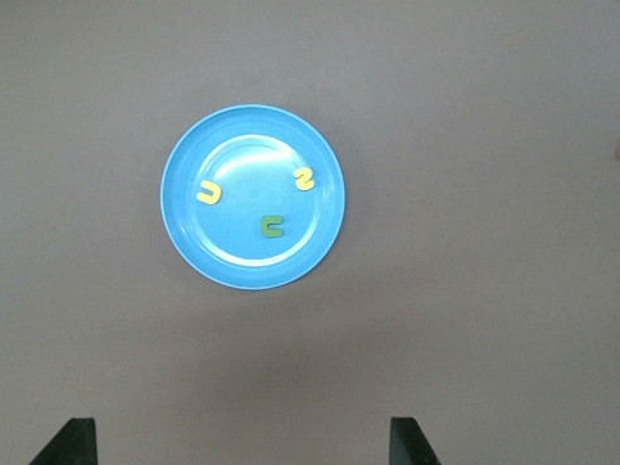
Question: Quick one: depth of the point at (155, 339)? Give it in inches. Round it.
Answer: About 22 inches.

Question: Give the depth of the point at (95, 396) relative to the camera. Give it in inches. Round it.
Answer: About 22 inches.

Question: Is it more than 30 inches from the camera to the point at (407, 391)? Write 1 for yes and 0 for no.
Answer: 0

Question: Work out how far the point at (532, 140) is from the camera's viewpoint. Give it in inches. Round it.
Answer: About 22 inches.

